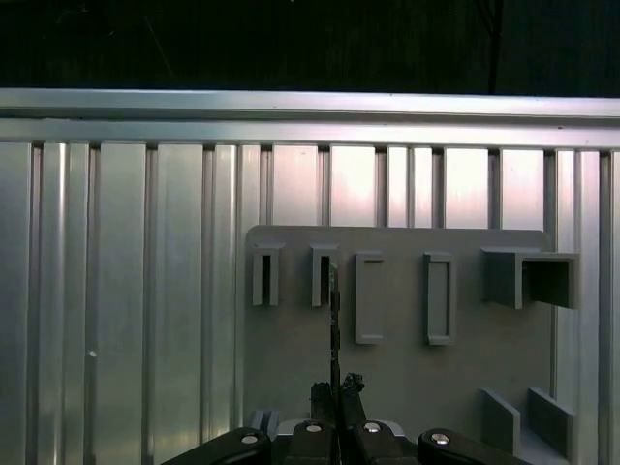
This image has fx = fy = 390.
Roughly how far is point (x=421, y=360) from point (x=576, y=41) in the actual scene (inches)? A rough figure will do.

~49 in

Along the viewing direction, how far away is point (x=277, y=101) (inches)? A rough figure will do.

~10 in

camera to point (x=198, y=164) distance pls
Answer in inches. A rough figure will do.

~10 in

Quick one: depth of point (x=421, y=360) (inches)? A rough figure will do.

~10 in

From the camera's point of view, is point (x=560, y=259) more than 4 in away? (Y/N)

Y

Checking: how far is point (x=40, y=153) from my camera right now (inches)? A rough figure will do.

~10 in

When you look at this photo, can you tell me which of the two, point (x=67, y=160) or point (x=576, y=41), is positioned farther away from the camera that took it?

Point (x=576, y=41)

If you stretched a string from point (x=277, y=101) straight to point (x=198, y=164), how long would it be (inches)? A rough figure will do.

~3 in

